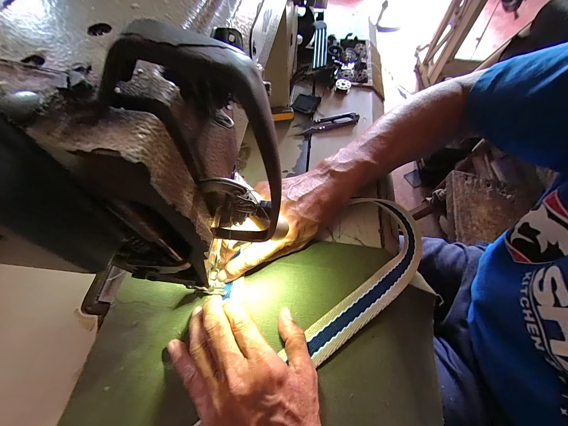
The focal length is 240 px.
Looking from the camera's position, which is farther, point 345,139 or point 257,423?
point 345,139

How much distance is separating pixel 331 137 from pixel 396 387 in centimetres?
30.7

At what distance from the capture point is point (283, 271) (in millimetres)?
261

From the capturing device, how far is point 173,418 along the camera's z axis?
0.658ft

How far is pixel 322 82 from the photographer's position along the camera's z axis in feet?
1.36

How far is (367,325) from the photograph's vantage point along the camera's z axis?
23.2cm

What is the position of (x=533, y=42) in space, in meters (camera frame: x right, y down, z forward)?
(0.834, -0.570, 0.811)

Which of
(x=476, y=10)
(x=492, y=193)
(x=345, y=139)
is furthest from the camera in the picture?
(x=476, y=10)

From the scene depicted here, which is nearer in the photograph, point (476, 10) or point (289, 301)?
point (289, 301)

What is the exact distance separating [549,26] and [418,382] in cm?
115.9

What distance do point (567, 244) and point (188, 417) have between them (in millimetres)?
375

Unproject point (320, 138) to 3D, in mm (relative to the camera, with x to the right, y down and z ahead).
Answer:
(55, -112, 361)

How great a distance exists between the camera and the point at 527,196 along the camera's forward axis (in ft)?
2.21

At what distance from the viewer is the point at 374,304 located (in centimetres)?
23.7

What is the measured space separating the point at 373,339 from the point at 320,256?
0.09 meters

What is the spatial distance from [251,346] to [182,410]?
0.09m

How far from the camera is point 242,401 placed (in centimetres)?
16.2

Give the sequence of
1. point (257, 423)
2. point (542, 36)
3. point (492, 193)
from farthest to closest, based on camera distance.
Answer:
point (542, 36) → point (492, 193) → point (257, 423)

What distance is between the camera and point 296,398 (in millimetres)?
173

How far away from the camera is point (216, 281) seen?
251mm

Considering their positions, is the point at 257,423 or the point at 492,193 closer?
the point at 257,423

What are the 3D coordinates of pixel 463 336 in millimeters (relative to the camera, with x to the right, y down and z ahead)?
(265, 181, 358)

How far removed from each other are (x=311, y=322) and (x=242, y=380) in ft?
0.29
